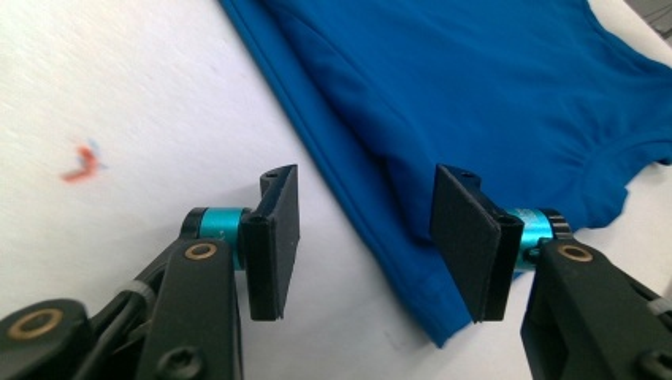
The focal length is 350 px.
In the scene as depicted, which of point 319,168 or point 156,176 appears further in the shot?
point 319,168

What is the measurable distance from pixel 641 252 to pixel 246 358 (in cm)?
23.4

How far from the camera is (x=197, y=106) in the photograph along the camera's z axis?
0.119 meters

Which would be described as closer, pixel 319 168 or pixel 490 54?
pixel 319 168

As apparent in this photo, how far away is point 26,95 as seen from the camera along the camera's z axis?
9.9 cm

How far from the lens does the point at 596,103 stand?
23.3 cm

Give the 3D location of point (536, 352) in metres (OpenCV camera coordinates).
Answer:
(0.040, 0.033, 0.068)

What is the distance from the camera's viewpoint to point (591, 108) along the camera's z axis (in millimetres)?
227

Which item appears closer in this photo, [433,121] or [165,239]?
[165,239]

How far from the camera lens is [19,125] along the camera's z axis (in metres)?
0.095

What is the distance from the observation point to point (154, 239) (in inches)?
3.73

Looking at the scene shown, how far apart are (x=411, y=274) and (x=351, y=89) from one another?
7.0cm

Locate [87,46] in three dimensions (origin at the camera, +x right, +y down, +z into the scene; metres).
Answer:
(-0.083, -0.048, 0.114)

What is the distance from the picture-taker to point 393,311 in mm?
114

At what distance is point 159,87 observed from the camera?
0.384 ft

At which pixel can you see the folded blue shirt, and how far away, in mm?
(490,87), 190 mm

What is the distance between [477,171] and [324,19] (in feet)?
0.314
